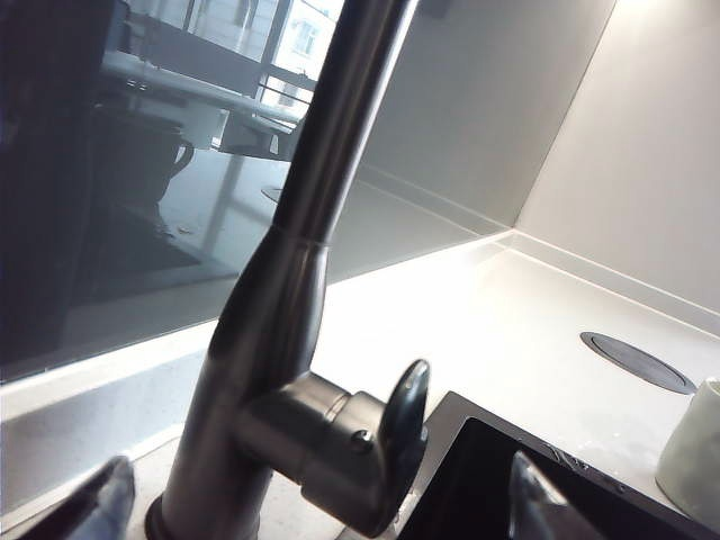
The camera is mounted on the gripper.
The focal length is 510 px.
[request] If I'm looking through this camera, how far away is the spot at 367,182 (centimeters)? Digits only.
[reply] 46.3
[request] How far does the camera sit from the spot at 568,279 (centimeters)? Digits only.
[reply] 118.0
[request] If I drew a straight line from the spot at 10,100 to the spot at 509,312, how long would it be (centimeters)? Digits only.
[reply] 70.0
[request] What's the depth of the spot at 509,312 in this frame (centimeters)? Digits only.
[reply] 77.3
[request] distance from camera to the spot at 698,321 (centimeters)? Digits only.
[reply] 110.6
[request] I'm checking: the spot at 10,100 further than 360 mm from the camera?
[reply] no
